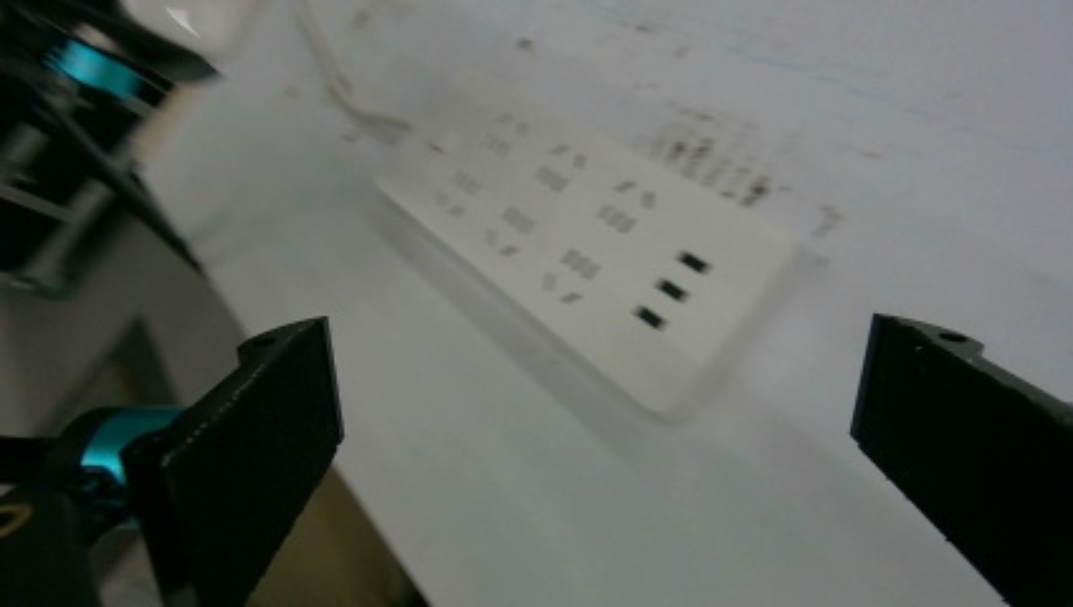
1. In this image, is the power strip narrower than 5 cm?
no
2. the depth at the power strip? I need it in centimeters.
22.8 cm
